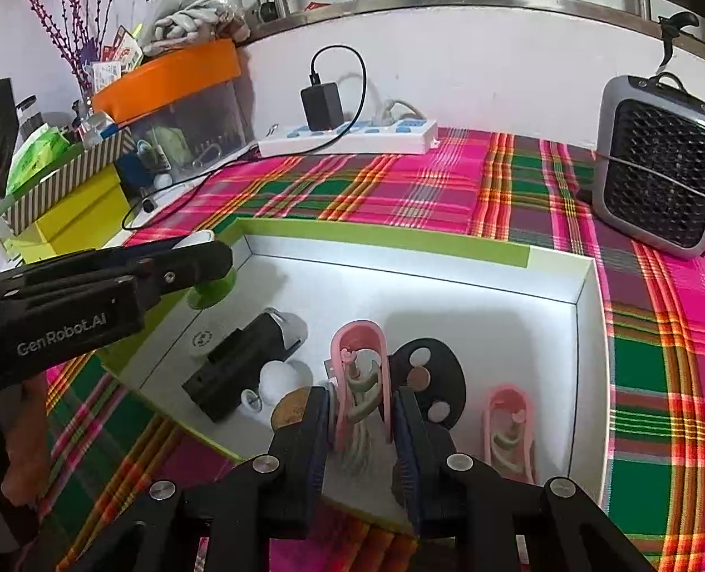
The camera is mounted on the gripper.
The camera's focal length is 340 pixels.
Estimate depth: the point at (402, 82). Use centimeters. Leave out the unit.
44.7
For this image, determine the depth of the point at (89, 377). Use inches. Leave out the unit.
7.9
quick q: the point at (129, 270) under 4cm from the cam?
no
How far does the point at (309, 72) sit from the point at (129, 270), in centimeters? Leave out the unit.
52.1
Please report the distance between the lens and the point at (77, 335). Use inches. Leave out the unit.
3.0
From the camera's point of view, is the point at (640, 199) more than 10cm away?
yes
